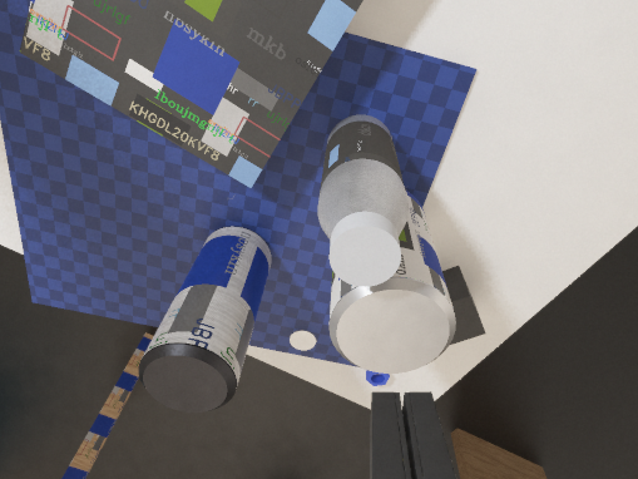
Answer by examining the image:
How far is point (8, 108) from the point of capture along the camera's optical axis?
304 millimetres

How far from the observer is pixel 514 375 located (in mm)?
1666

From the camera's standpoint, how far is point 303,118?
29.4cm

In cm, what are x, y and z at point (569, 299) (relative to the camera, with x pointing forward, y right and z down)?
(146.8, 85.9, 20.4)

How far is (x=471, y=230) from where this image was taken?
33.0 centimetres

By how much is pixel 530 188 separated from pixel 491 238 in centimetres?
4.6

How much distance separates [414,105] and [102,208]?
238 millimetres

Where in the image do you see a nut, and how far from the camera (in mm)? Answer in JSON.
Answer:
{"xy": [376, 379], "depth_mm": 410}

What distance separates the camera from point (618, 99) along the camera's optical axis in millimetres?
277

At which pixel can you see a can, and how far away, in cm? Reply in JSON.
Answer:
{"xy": [396, 309], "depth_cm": 21.5}

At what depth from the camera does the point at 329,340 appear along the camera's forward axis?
15.42 inches

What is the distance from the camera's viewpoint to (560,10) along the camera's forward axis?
0.256m

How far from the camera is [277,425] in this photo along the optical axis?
6.246 ft

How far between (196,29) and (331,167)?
0.102m

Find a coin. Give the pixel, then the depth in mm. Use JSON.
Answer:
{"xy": [302, 340], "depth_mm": 391}

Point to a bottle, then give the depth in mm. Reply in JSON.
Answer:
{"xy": [362, 201], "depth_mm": 194}

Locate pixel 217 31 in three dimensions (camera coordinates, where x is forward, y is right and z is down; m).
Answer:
(0.239, -0.053, -0.108)

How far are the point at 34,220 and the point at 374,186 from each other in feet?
0.931

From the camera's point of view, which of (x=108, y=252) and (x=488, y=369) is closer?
(x=108, y=252)
